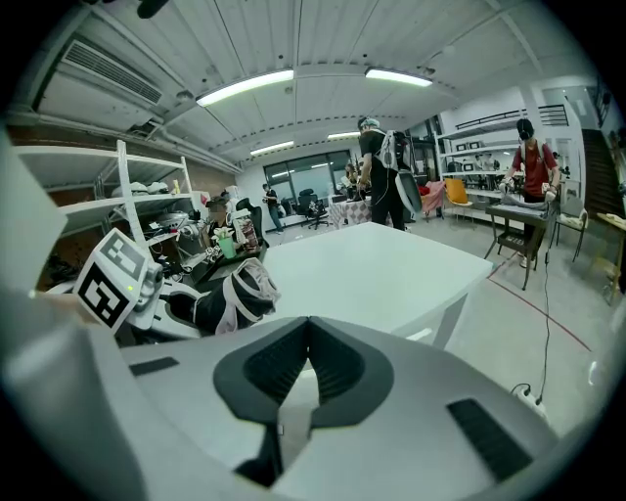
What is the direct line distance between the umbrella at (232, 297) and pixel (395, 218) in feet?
6

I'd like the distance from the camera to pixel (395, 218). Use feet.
5

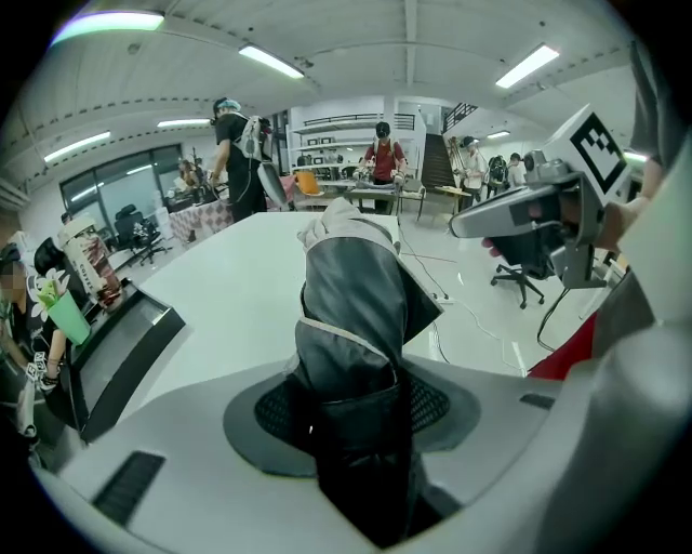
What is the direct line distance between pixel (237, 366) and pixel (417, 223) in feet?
11

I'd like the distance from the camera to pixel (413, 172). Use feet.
16

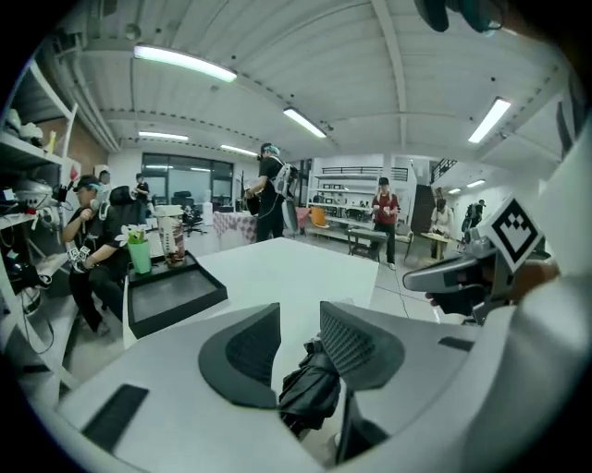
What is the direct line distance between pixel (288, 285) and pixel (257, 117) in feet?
12

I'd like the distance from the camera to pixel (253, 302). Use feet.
1

